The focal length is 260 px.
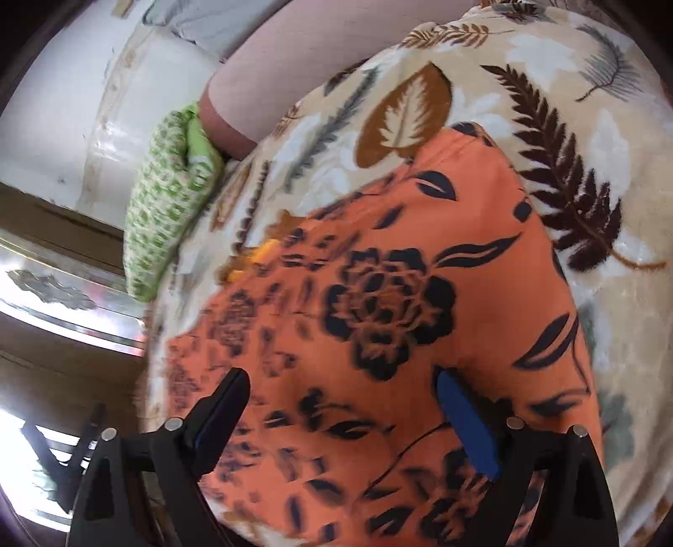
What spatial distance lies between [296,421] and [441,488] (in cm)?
9.7

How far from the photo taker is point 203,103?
1.486 ft

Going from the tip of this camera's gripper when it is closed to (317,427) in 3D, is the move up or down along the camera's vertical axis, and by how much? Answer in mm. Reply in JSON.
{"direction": "down", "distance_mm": 42}

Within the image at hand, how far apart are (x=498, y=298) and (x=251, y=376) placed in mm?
189

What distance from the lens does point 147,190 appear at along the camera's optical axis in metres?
0.465

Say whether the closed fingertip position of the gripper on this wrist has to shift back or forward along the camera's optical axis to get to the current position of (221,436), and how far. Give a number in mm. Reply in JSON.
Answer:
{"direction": "back", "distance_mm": 50}

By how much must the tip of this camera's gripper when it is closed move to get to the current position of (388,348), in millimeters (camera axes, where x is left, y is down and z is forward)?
(-24, -9, 2)

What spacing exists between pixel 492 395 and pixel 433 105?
25.1 cm

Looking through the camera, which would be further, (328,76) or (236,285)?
(328,76)

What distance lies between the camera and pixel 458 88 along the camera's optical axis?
0.174 m

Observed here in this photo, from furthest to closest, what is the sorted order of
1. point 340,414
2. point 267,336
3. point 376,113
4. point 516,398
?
point 376,113, point 267,336, point 340,414, point 516,398

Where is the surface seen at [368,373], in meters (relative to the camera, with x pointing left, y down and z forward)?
(-0.015, 0.041, 0.133)

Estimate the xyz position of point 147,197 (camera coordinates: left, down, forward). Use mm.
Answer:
(476, -241, 472)

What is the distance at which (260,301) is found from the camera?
0.228 m

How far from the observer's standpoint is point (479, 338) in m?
0.106

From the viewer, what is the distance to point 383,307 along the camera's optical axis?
0.459 feet

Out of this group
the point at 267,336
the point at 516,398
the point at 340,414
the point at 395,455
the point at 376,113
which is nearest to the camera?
the point at 516,398

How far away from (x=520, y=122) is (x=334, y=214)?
175mm

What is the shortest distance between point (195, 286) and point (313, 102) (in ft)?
1.325

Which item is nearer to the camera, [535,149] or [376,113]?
[535,149]

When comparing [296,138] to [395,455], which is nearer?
[395,455]

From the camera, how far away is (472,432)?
7.3cm

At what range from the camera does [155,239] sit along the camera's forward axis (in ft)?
1.719

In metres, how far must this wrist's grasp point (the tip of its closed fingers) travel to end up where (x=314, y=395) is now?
0.034

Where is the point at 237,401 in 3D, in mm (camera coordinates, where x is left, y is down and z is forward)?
(44, 45, 97)

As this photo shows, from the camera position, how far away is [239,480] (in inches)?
6.92

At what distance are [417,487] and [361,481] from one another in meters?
0.032
